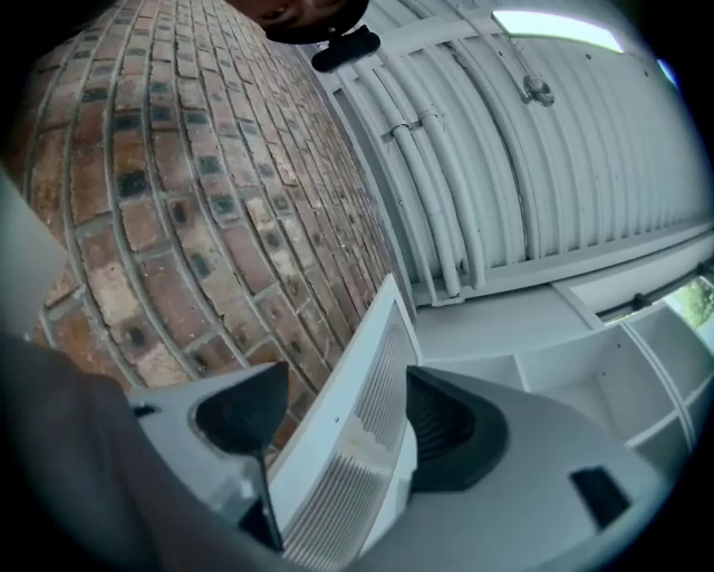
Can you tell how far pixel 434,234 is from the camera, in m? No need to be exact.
0.83 metres or so.
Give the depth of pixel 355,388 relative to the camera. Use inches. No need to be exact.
8 inches.
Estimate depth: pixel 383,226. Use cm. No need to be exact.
86 centimetres or so.
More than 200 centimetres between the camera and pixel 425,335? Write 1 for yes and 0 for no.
0
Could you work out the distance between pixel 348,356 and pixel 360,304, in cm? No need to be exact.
Around 31 centimetres, point to point.
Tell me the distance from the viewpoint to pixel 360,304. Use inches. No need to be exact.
I'd estimate 20 inches.
